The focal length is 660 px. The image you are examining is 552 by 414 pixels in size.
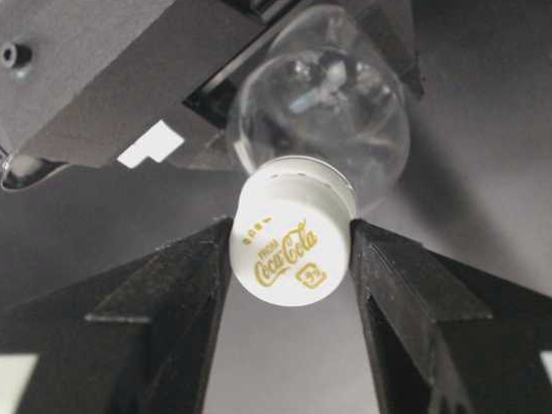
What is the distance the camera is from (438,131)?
0.35 metres

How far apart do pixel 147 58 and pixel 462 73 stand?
22.6 cm

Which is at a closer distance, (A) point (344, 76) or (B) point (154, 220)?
(A) point (344, 76)

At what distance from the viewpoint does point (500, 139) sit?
344 mm

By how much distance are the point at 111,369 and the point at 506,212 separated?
0.32 m

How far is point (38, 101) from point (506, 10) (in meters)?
0.24

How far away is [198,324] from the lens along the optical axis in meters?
0.13

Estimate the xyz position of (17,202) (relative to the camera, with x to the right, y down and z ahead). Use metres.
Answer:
(-0.158, -0.002, 0.407)

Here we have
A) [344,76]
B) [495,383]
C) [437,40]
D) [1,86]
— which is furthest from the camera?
[437,40]

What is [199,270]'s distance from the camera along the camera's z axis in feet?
0.41

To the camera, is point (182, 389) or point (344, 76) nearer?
point (182, 389)

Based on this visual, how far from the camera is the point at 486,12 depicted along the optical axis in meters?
0.32

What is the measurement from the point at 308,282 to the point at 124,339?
0.09 metres

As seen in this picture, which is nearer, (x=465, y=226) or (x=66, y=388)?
(x=66, y=388)

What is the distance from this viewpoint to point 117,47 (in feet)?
0.46

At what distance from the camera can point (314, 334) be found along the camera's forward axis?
416 millimetres

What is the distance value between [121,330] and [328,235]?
81mm

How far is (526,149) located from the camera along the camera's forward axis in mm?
344

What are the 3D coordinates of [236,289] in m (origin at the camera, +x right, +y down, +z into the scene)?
(-0.025, 0.051, 0.410)

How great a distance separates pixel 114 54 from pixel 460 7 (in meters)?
0.23

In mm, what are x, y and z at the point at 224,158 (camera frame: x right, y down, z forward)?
(-22, -20, 276)

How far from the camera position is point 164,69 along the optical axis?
0.494 feet

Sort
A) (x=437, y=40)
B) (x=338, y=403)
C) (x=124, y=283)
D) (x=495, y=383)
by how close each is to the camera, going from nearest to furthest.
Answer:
1. (x=495, y=383)
2. (x=124, y=283)
3. (x=437, y=40)
4. (x=338, y=403)
